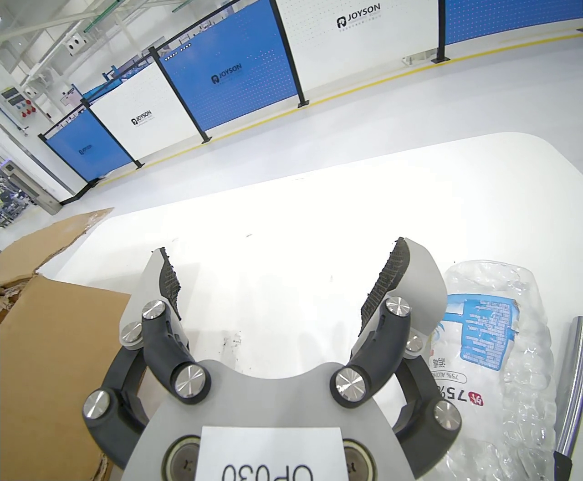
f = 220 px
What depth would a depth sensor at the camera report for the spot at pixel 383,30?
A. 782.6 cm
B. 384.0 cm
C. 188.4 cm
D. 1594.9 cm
C. 188.4 cm

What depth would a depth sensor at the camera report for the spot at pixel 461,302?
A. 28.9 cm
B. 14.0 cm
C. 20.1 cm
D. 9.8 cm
B. 14.0 cm

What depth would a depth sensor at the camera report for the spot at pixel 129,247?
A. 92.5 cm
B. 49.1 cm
B. 49.1 cm

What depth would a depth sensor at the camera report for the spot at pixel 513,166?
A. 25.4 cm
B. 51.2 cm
A. 25.4 cm

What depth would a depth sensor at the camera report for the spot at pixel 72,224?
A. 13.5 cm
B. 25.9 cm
B. 25.9 cm

